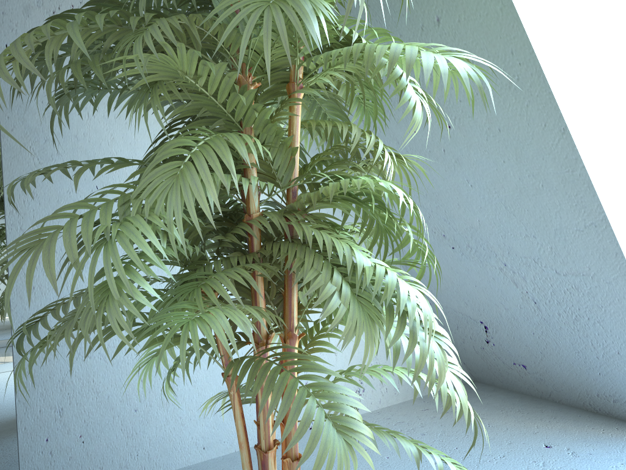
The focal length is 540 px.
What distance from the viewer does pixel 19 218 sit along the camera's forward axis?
5.87ft

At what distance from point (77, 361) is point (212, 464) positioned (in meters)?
0.66

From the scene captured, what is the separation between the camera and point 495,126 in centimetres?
177

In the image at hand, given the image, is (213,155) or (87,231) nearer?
(87,231)

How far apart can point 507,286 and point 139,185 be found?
72.7 inches

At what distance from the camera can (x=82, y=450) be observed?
1.89 meters

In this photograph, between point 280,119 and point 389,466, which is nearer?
point 280,119

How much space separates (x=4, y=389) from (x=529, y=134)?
6.17 feet

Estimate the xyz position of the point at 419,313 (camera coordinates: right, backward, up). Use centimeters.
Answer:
(17, -89, -13)

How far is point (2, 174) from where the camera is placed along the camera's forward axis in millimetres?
1778

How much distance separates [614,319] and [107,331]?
1.79 meters

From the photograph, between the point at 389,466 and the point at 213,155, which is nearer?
the point at 213,155

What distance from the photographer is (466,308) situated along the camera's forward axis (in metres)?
2.60

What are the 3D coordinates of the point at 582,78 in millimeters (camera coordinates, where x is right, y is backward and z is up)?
(818, -1644, 474)

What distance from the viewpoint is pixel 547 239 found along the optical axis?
195 centimetres

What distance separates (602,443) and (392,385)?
3.06 feet

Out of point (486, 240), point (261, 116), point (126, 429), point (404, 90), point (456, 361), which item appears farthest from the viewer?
point (486, 240)

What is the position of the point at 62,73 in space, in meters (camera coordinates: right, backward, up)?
(-0.39, -0.84, 0.25)

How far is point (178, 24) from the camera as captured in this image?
0.79 metres

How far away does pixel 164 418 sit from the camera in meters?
2.05

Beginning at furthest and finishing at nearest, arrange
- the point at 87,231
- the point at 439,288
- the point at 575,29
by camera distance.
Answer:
1. the point at 439,288
2. the point at 575,29
3. the point at 87,231

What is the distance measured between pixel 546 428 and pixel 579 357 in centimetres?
34

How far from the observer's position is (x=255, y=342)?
105 centimetres
